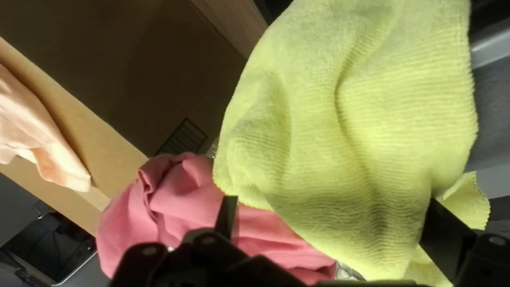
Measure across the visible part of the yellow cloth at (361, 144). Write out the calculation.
True size: about 12.3 cm
Opposite edges: (218, 144), (473, 144)
Size in pixels = 473 - 218 = 255 px
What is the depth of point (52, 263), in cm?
299.5
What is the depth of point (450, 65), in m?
0.11
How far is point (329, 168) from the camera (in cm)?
13.9
